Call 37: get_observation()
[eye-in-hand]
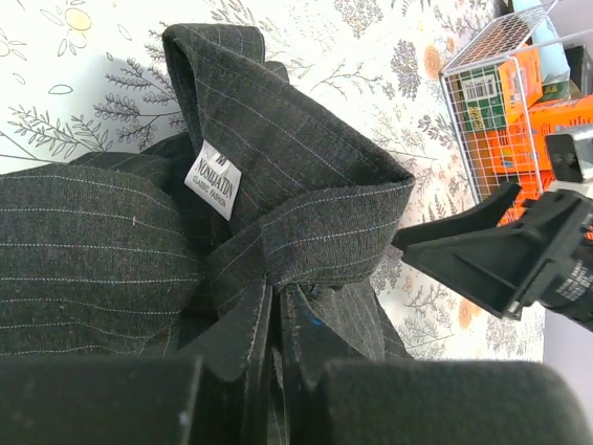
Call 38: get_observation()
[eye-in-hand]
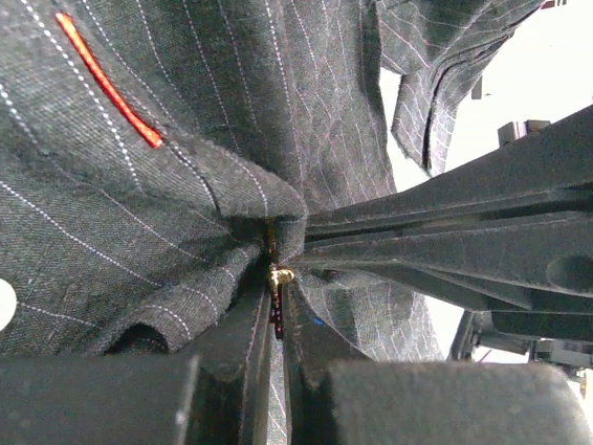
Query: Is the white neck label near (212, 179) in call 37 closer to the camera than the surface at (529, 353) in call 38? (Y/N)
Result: Y
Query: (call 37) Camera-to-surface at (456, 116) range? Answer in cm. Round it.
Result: roughly 51 cm
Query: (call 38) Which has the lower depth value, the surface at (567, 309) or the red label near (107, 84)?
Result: the red label near (107, 84)
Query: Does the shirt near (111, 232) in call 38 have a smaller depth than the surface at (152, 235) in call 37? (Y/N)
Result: Y
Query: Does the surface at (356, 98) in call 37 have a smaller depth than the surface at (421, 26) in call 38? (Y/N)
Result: N
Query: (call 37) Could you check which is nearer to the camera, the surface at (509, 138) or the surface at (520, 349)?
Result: the surface at (509, 138)
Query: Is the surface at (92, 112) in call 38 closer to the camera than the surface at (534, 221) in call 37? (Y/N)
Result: Y
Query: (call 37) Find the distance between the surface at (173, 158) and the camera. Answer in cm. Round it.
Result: roughly 22 cm
